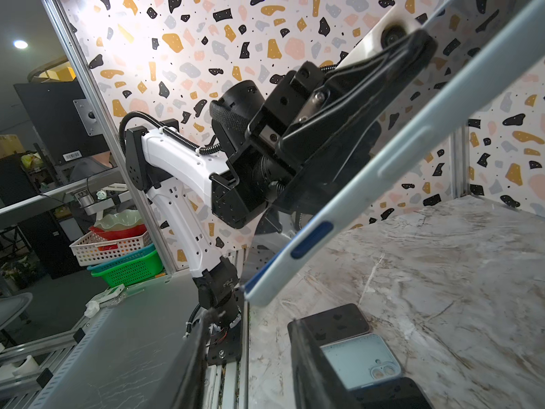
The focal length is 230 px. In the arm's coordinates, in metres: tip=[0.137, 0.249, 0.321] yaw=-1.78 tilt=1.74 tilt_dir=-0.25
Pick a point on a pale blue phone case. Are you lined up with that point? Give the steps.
Pale blue phone case: at (369, 184)
Going straight down, the gripper lands: below the picture
Error right in the picture ≈ 0.055 m
Error up in the picture ≈ 0.000 m
Picture right, in the arm's axes = (cos(yaw), sin(yaw)) = (cos(-1.78), sin(-1.78)) = (-0.208, -0.978)
Picture up, in the arm's axes = (-sin(yaw), cos(yaw)) = (0.978, -0.208)
Move = error right * picture right + error up * picture up = 0.055 * (-0.208, -0.978) + 0.000 * (0.978, -0.208) = (-0.011, -0.054) m
Target = tip + move = (0.137, 0.249) + (-0.011, -0.054) = (0.126, 0.195) m
Length of the move = sqrt((-0.011)^2 + (-0.054)^2) = 0.055 m
Lined up (within 0.02 m)? 0.055 >= 0.02, so no
